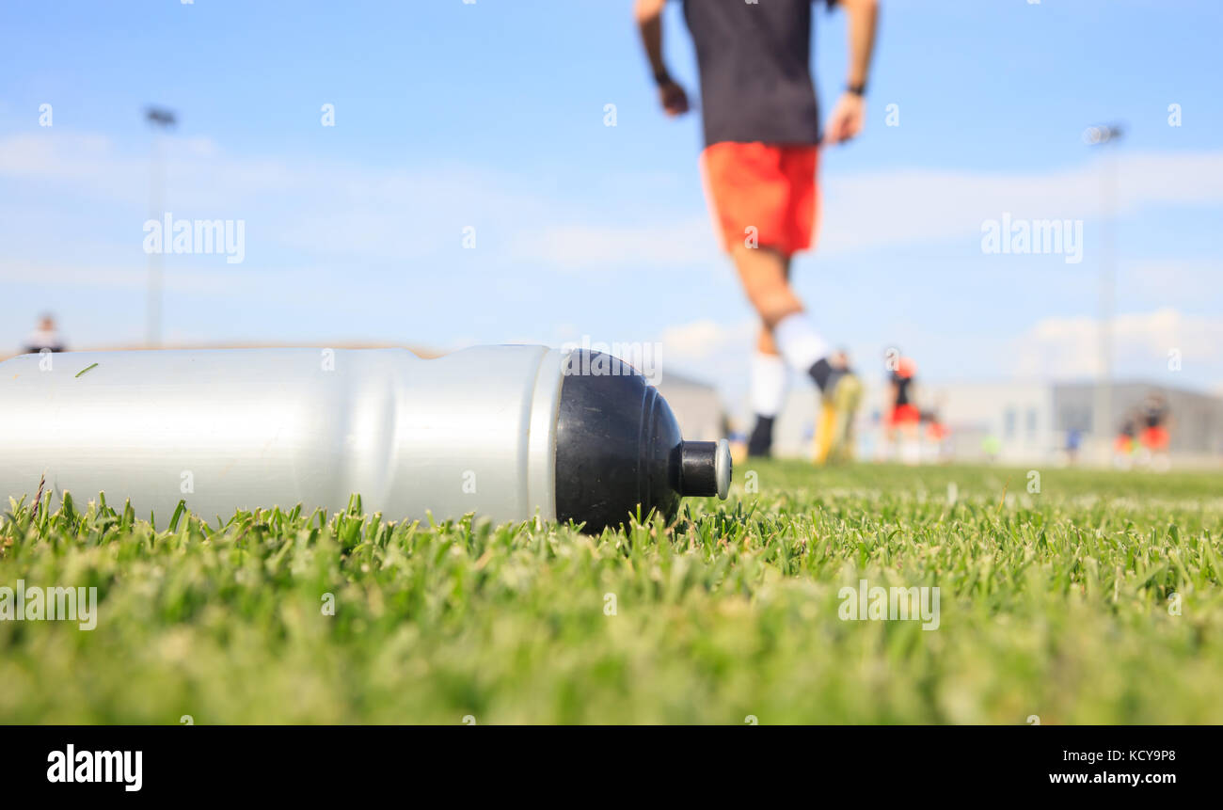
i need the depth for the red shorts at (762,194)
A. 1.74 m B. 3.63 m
B.
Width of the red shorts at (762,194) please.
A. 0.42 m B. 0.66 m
A.
